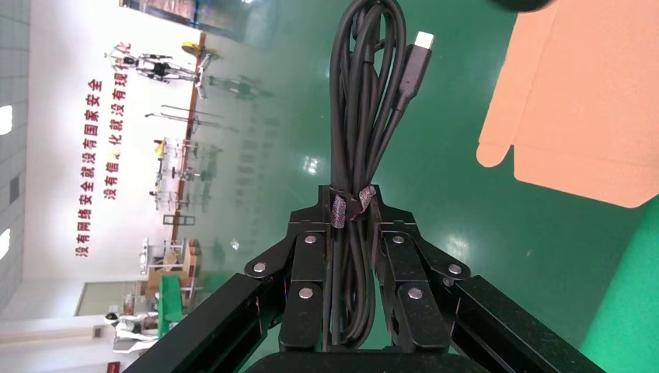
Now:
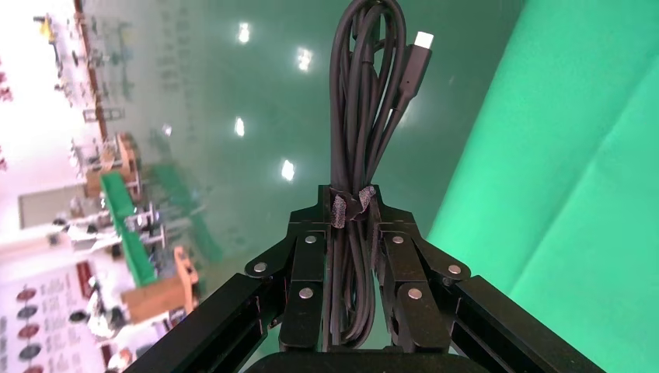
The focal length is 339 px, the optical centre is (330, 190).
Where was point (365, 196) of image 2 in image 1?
on the gripper
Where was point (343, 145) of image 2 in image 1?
on the gripper
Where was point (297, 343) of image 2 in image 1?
on the gripper
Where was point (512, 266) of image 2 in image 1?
out of view
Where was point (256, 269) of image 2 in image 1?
on the gripper
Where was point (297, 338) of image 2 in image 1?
on the gripper
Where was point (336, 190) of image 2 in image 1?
on the gripper
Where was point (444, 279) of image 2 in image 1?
on the gripper
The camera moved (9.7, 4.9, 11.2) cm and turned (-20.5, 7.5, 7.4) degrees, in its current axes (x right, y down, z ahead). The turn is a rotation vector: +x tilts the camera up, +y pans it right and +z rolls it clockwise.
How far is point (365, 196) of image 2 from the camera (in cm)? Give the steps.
Same point in image 1: it moves with the camera, so can't triangulate
Estimated depth ≈ 15.1 cm
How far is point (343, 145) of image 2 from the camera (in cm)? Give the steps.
Same point in image 1: it moves with the camera, so can't triangulate
Estimated depth ≈ 14.9 cm
